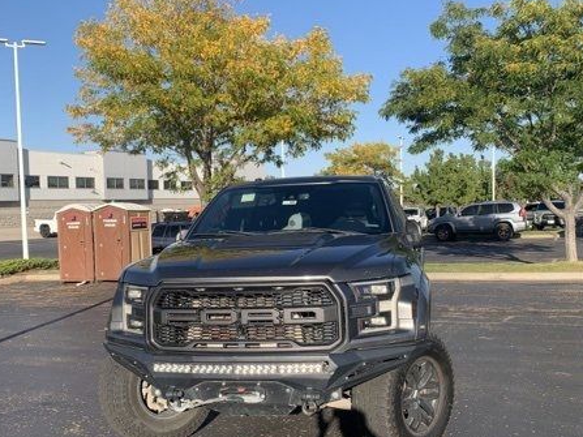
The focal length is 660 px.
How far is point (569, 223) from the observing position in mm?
16371

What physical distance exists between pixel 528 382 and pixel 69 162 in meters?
58.3

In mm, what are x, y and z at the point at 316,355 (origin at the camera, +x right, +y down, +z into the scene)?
(136, 754, 3613)

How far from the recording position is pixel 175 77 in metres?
15.9

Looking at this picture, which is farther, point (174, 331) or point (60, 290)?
point (60, 290)

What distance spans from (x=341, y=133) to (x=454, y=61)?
5.28 meters

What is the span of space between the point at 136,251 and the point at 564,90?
1005cm

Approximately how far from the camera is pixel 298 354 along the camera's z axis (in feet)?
11.9

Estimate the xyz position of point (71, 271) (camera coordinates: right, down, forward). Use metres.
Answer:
(-5.12, 1.24, 15.19)

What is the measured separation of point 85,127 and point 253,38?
1407cm

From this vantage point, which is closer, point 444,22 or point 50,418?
point 50,418

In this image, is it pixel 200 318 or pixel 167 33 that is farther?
pixel 167 33

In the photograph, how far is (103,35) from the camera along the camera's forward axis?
61.5ft

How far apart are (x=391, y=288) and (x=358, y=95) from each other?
16.4 metres

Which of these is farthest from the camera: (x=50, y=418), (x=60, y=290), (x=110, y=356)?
(x=60, y=290)

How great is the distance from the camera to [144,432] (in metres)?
4.41

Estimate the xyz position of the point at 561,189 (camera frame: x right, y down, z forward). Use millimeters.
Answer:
(6375, -674, 15715)

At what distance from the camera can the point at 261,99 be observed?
644 inches

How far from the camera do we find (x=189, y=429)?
4677 millimetres

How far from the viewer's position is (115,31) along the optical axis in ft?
61.6

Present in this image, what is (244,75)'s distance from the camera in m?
15.8

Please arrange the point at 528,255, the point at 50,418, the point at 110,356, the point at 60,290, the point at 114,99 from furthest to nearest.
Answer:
the point at 528,255
the point at 114,99
the point at 60,290
the point at 50,418
the point at 110,356

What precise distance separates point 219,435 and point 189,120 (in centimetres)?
1269
